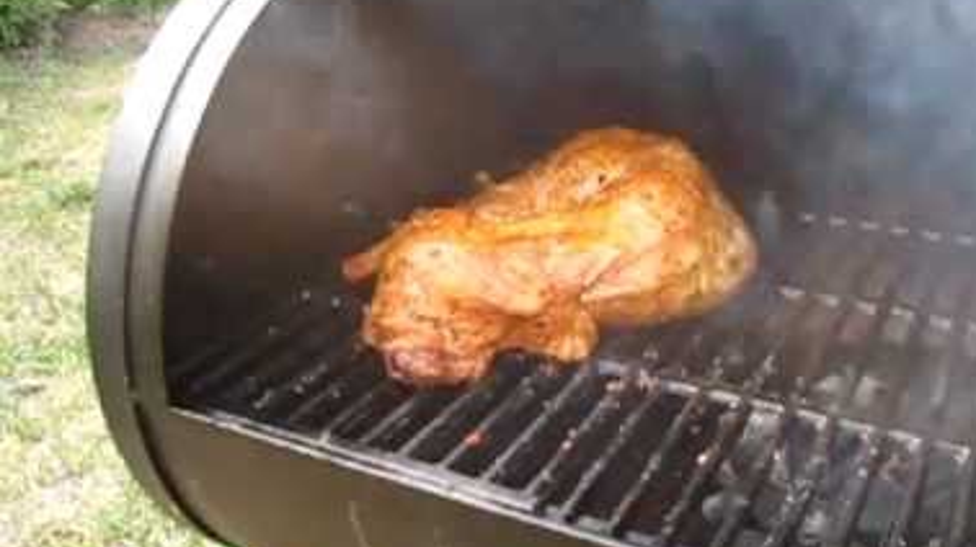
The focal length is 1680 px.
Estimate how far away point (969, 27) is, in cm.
116.1
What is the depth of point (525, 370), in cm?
117.7
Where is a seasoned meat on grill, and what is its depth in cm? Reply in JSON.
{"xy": [556, 259], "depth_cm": 117.1}
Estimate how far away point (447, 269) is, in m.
1.145
